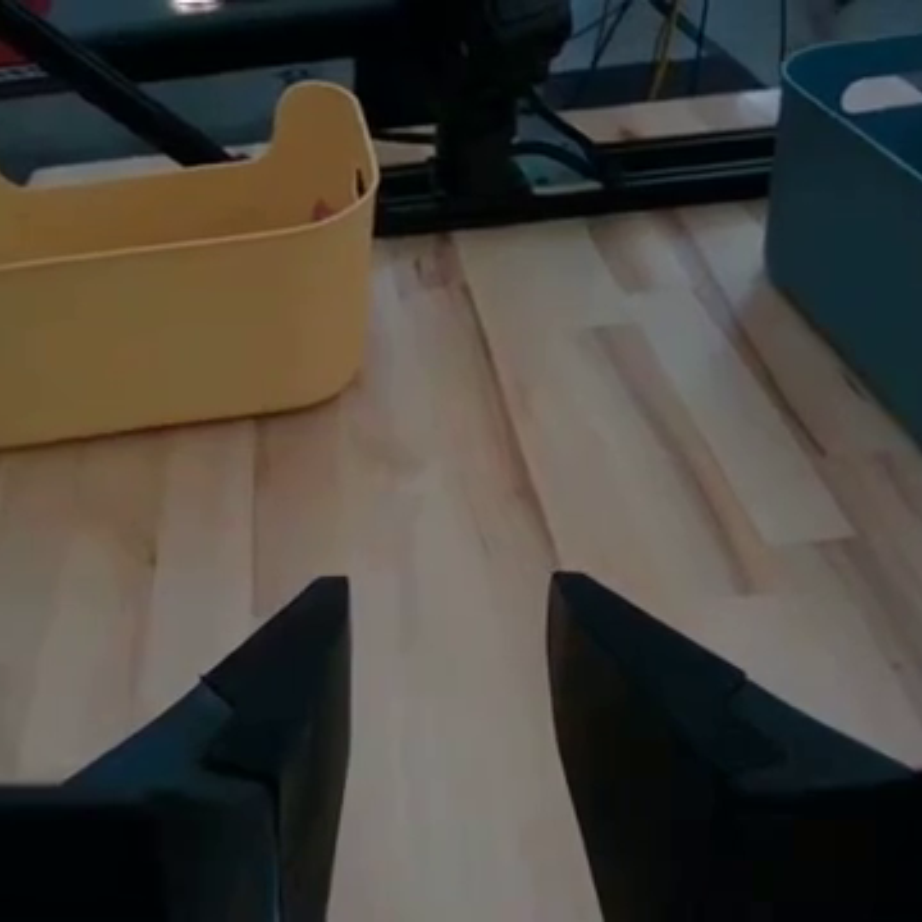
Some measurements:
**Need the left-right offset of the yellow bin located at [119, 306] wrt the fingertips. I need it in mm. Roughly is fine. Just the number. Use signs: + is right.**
-119

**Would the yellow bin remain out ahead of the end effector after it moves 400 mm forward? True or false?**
false

